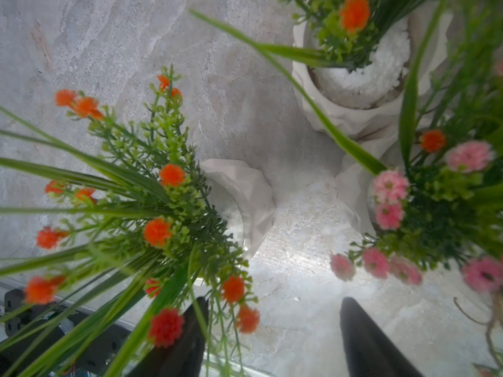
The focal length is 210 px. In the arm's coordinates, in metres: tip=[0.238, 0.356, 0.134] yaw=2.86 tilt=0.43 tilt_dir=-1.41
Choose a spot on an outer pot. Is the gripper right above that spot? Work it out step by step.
Outer pot: at (356, 123)
Going straight down, the gripper lands at: (302, 231)
Offset right in the picture ≈ 0.039 m
Offset up in the picture ≈ 0.086 m
Picture right, in the arm's axes = (cos(yaw), sin(yaw)) = (cos(2.86), sin(2.86)) = (-0.961, 0.278)
Picture up, in the arm's axes = (-sin(yaw), cos(yaw)) = (-0.278, -0.961)
Move = offset right * picture right + offset up * picture up = 0.039 * (-0.961, 0.278) + 0.086 * (-0.278, -0.961) = (-0.061, -0.072) m
Goal = tip + move = (0.238, 0.356) + (-0.061, -0.072) = (0.177, 0.284) m
Length of the move = sqrt((-0.061)^2 + (-0.072)^2) = 0.094 m
Lined up (within 0.02 m)? 0.094 >= 0.02, so no
